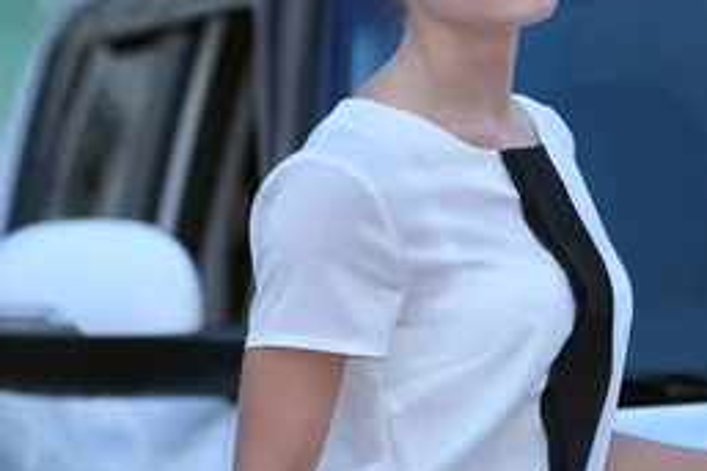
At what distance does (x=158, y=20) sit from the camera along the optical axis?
766 centimetres

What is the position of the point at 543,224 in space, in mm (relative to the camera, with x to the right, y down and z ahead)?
(142, -8, 4480)

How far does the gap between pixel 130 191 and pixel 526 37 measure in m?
1.75

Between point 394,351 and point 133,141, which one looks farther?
point 133,141

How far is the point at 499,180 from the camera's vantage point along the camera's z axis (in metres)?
4.46

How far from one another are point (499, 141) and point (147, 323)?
4.32 feet

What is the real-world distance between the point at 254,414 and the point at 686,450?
0.63m

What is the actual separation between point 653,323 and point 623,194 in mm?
268

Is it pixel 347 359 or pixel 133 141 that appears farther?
pixel 133 141

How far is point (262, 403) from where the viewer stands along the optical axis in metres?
4.30

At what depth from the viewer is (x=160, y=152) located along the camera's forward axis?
7560mm

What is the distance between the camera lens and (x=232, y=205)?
7001 mm

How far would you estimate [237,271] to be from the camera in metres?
6.99

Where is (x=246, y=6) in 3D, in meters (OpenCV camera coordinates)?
(-0.12, -0.26, 6.86)

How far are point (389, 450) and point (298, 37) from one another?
6.12ft

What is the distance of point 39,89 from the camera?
27.1 ft

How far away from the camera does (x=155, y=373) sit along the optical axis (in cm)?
578

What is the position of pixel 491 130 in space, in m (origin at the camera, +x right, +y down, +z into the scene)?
(0.10, -0.08, 4.56)

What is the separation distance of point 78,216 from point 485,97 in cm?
363

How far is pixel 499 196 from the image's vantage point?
4451 millimetres
